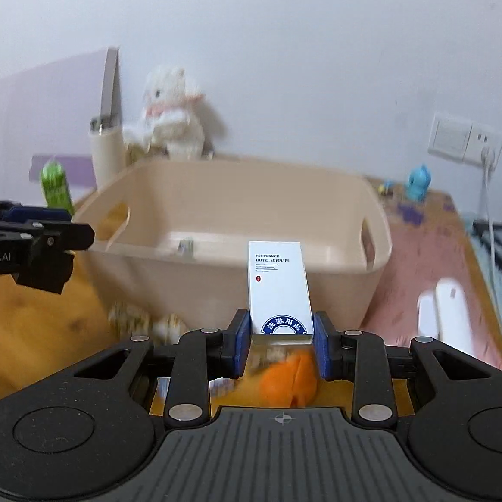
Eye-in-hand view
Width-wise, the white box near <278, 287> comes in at 0.03 m.
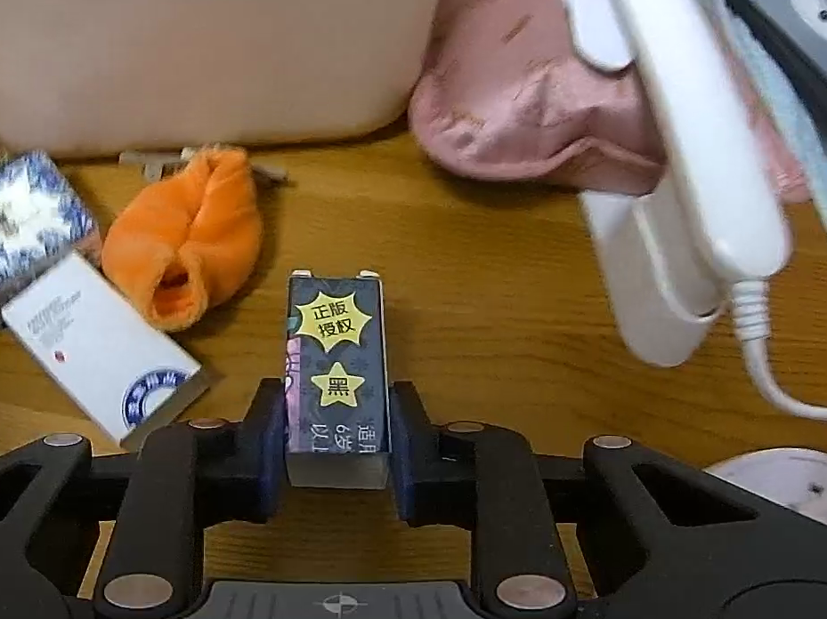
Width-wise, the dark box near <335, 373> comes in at 0.02 m.
